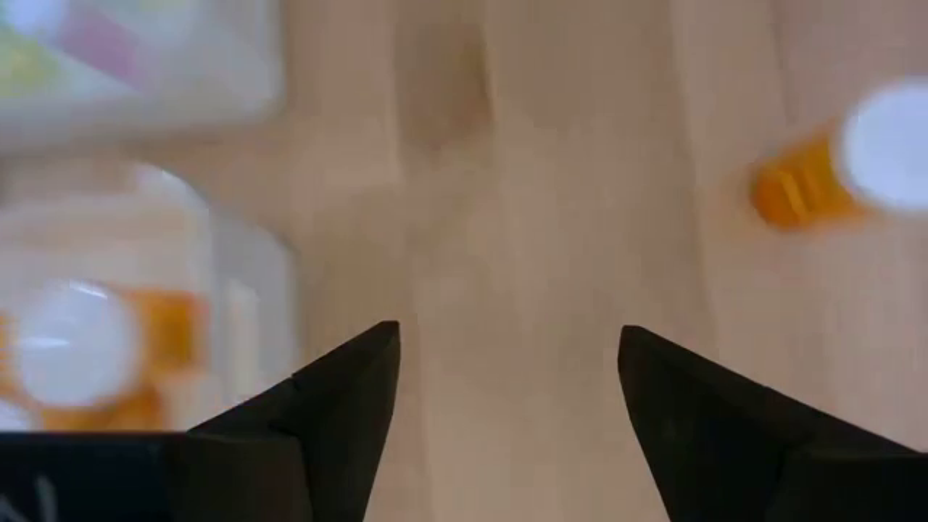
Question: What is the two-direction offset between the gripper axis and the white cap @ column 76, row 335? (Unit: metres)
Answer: 0.150 metres to the left; 0.025 metres down.

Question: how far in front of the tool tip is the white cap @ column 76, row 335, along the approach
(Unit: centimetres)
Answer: 5.0 centimetres.

